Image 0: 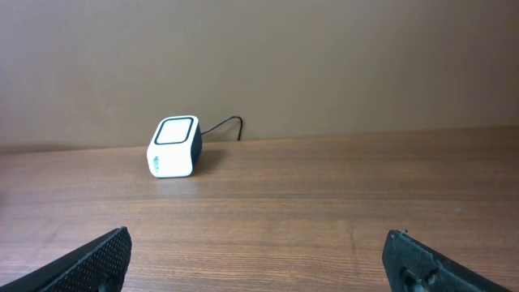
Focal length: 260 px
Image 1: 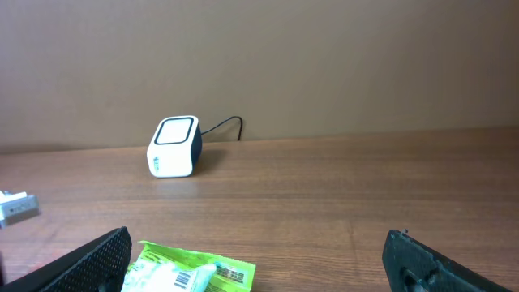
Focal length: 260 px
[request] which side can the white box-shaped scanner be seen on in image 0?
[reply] Left
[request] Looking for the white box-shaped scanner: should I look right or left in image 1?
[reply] Left
